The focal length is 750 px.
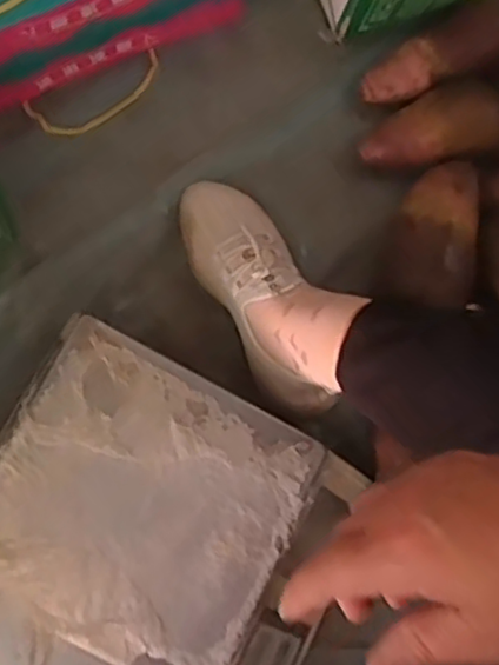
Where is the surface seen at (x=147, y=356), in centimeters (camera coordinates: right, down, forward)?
(-8.7, 1.7, 62.3)

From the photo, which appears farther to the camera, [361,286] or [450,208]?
[361,286]

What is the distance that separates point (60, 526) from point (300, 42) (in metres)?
0.54

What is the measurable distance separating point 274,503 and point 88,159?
36.8cm

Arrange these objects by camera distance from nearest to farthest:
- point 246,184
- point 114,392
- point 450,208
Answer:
point 114,392, point 450,208, point 246,184

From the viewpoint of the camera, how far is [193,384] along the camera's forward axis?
0.62 meters

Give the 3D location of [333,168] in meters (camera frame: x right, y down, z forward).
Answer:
(0.085, -0.174, 0.779)

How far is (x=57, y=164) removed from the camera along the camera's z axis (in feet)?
2.36

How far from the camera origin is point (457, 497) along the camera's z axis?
31.3cm

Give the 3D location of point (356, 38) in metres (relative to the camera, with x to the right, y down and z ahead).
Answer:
(0.113, -0.318, 0.784)

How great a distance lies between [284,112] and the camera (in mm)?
784

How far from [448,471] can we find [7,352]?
505 millimetres

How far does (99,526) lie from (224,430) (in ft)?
0.40

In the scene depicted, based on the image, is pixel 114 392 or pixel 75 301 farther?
pixel 75 301

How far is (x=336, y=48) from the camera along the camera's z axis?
0.79 metres

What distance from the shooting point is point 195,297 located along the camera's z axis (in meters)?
0.73

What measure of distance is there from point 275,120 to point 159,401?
34.2 cm

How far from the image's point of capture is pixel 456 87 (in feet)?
2.45

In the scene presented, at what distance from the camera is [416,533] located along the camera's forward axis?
1.006 ft

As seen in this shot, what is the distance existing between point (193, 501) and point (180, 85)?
0.42 meters

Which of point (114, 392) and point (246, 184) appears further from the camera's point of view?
point (246, 184)

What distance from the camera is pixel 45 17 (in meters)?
0.63

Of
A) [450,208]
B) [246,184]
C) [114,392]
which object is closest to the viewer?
[114,392]
